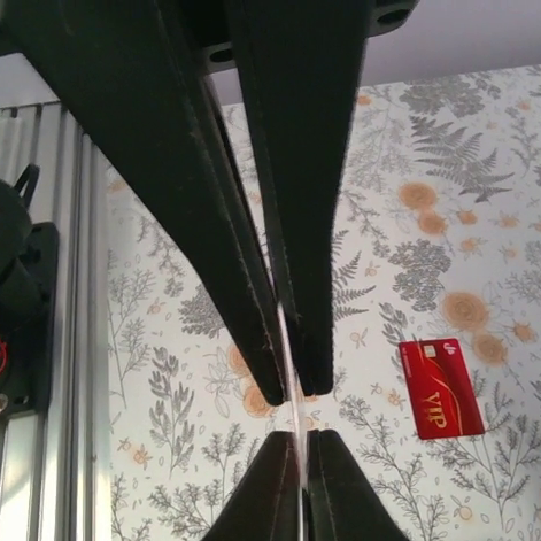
Input: Would you say the red credit card is left or right of the gripper?
Output: right
Input: How deep is the red credit card relative to the fingertips, in the gripper's pointing direction in inches? Digits only.
Output: 11
